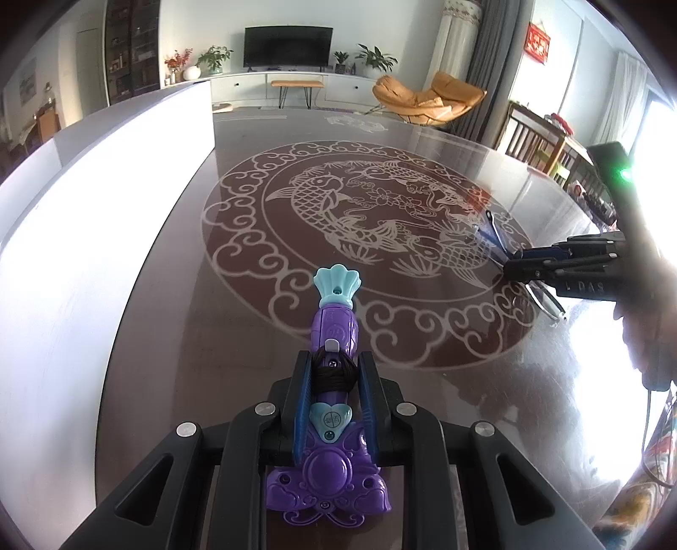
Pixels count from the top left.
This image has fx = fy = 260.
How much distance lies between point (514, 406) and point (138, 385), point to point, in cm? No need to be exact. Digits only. 24
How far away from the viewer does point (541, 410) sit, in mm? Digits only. 130
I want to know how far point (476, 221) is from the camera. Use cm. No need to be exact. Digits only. 25
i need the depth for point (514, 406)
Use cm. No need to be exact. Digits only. 13
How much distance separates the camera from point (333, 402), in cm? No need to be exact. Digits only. 10
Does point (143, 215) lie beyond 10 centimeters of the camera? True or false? true
